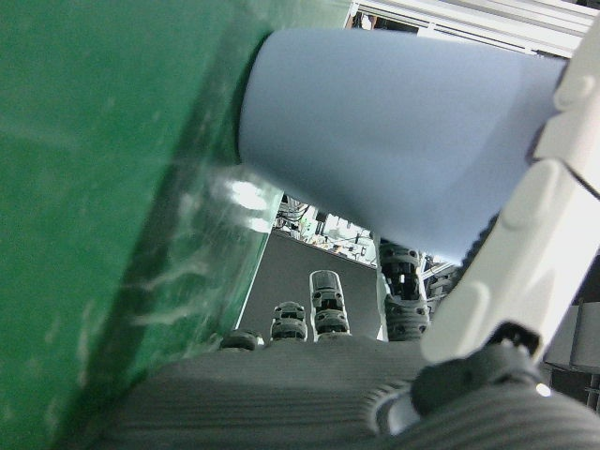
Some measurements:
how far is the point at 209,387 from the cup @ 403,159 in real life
6.6 centimetres
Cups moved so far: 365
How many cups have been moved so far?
So far, 365 cups have been moved.
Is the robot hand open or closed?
The hand is partly closed, with its thumb and a finger around a pale blue object.
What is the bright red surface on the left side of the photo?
It's green, not red.
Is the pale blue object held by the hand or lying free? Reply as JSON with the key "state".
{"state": "held"}
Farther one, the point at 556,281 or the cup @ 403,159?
the cup @ 403,159
